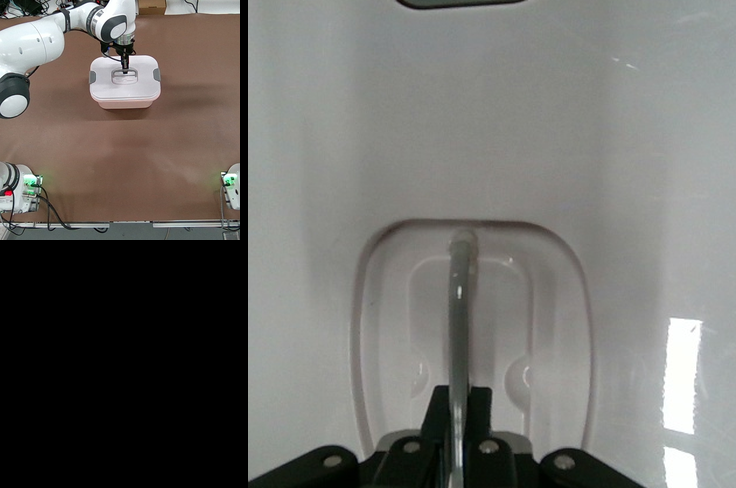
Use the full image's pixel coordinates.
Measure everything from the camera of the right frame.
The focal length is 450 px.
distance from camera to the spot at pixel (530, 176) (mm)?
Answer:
about 163 millimetres
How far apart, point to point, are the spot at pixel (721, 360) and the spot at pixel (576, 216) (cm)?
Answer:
about 6.9 centimetres
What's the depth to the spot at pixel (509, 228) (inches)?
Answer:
about 6.7 inches
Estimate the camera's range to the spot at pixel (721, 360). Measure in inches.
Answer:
about 5.9 inches
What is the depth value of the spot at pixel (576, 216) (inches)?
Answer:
about 6.4 inches
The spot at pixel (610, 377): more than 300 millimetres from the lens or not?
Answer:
no
